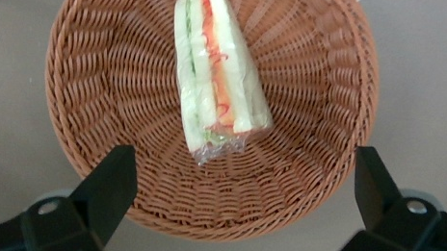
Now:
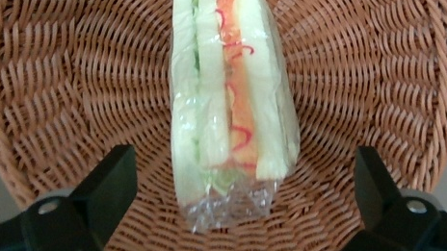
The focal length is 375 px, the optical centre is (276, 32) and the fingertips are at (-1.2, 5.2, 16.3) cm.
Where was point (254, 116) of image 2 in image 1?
[229, 96]
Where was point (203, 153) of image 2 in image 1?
[201, 121]
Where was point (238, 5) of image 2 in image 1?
[216, 28]
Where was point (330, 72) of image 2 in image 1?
[290, 67]
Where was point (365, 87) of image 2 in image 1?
[317, 74]
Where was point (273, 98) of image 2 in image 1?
[240, 84]
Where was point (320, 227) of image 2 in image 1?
[296, 178]
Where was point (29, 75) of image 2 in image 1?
[81, 91]
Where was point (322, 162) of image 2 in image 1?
[294, 132]
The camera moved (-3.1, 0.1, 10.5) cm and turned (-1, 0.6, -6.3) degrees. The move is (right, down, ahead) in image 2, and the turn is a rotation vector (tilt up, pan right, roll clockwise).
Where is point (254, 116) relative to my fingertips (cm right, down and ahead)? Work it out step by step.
Match in image 1: (229, 96)
Lens distortion: small
Corrected for the turn = (229, 96) rotated by (1, -0.6, 6.3) degrees = (219, 84)
Shift in x = 219 - 254 = -35 px
Pixels from centre = 219 - 276 = -57 px
Depth = (focal length * move right - pixels from centre * move ahead) / shift = (375 * (-3.1) - (-57) * 10.5) / (-35) = (-1162.5 - (-598.5)) / (-35) = -564 / (-35) = 16.1 cm
Right of the camera = (x - centre x) * depth / focal length = (254 - 276) * 16.1 / 375 = -0.9 cm
Down from the camera = (y - centre y) * depth / focal length = (116 - 32) * 16.1 / 375 = 3.6 cm
From the fingertips = (right, down, depth) - fingertips = (-0.9, 3.6, 16.1) - (-1.2, 5.2, 16.3) = (0.3, -1.6, -0.2) cm
Between the fingers? maybe
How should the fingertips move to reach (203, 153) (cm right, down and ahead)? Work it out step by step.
Match in image 1: (201, 121)
Lens distortion: small
Corrected for the turn = (201, 121) rotated by (1, -0.6, 6.3) degrees = (188, 105)
Shift in y = 105 - 153 = -48 px
Pixels from centre = 105 - 32 = 73 px
Depth = (focal length * move down - pixels from centre * move ahead) / shift = (375 * 0.1 - 73 * 10.5) / (-48) = (37.5 - 766.5) / (-48) = -729 / (-48) = 15.2 cm
Right of the camera = (x - centre x) * depth / focal length = (203 - 276) * 15.2 / 375 = -3.0 cm
Down from the camera = (y - centre y) * depth / focal length = (153 - 32) * 15.2 / 375 = 4.9 cm
From the fingertips = (right, down, depth) - fingertips = (-3.0, 4.9, 15.2) - (-1.2, 5.2, 16.3) = (-1.8, -0.3, -1.1) cm
Between the fingers? yes
